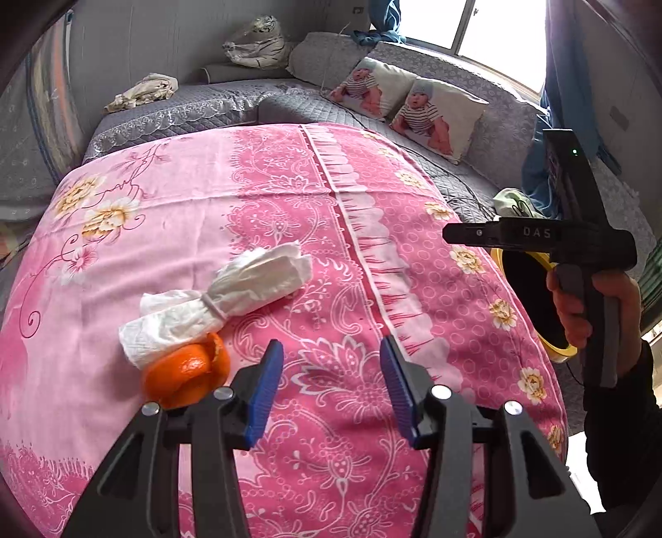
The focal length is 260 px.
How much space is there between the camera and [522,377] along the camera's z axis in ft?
0.644

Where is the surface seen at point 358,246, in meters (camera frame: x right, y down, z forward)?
(0.029, -0.037, 0.271)

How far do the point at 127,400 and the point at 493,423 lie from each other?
0.747 ft

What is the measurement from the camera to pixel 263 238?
0.835 feet

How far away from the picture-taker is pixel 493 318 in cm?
23.1

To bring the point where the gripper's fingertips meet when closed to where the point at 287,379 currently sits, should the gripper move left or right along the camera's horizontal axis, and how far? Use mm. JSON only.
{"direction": "left", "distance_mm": 32}

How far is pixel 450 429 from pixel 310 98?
1.483 m

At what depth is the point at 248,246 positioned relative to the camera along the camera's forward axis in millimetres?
245

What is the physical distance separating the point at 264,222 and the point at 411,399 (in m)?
0.233

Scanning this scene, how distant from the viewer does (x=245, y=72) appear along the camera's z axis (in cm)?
135.2

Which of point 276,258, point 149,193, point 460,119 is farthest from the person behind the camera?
point 460,119

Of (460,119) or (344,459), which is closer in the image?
(344,459)

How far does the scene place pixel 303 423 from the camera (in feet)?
0.518

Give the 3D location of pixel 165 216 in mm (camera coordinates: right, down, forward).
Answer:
(-194, -76, 244)

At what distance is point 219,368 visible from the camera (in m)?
0.149

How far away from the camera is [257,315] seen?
20.6 cm

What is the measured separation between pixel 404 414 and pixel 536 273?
566 mm

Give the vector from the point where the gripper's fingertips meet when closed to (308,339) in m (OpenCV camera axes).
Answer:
(-0.018, 0.012, 0.071)

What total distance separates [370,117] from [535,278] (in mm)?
1050

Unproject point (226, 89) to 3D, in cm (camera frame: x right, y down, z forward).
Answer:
(-64.3, -117.7, 113.0)

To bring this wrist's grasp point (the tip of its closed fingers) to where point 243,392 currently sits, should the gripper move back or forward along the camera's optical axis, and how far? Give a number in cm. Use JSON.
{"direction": "back", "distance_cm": 4.9}

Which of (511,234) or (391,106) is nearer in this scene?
(511,234)

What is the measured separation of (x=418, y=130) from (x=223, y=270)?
1.108 metres

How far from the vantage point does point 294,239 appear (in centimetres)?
26.4

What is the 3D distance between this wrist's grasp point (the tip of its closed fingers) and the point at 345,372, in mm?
67

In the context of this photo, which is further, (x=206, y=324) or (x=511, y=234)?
(x=206, y=324)

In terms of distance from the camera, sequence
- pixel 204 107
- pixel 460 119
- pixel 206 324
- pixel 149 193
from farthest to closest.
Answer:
pixel 204 107, pixel 460 119, pixel 149 193, pixel 206 324
